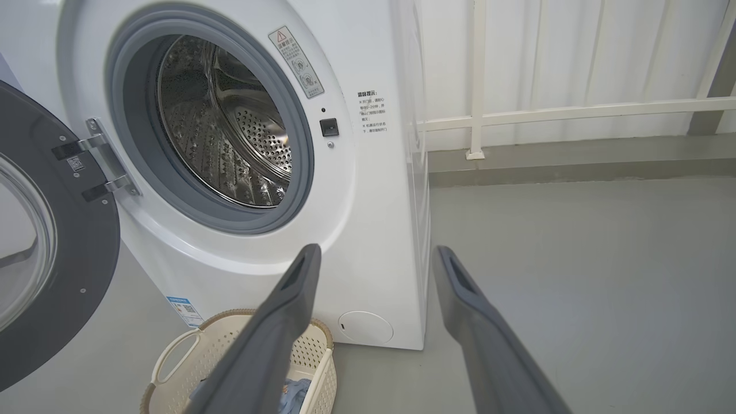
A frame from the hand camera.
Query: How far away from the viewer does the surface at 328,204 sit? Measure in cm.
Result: 42.1
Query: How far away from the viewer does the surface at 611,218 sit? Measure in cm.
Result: 80.4
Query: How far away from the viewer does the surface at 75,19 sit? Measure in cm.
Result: 35.1
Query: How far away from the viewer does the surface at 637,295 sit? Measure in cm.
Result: 57.7
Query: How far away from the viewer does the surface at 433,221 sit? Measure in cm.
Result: 93.7
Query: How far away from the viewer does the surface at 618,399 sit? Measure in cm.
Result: 42.6
